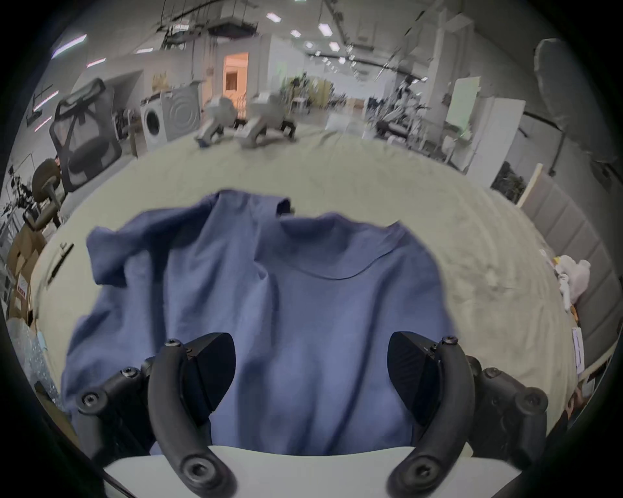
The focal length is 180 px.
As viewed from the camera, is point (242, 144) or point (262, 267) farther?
point (242, 144)

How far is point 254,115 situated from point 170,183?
1.140 ft

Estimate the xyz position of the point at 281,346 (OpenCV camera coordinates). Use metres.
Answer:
(-0.025, 0.081, 0.139)

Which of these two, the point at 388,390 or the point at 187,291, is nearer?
the point at 388,390

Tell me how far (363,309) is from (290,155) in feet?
1.369

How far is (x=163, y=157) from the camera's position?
419mm

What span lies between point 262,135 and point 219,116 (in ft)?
0.595

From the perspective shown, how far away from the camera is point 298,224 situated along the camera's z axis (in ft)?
0.641

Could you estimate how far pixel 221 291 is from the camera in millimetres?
163

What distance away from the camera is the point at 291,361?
0.427 ft

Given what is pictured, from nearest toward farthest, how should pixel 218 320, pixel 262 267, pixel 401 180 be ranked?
pixel 218 320 → pixel 262 267 → pixel 401 180

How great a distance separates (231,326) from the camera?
0.470 ft

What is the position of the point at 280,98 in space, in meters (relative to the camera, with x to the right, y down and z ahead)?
(-0.096, -0.457, 0.430)

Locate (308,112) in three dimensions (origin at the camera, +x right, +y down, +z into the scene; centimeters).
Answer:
(-11.1, -407.3, 450.0)

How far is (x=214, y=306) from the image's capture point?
0.506 feet

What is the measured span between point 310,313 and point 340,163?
15.28 inches

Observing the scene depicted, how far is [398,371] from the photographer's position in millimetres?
81

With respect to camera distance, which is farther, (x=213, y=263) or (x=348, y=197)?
(x=348, y=197)

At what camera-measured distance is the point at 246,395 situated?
106 millimetres

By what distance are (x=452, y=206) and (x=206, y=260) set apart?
1.752ft

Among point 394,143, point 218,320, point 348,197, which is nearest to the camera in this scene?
point 218,320

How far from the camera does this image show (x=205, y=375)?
0.063 metres

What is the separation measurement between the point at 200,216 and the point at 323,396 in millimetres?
243
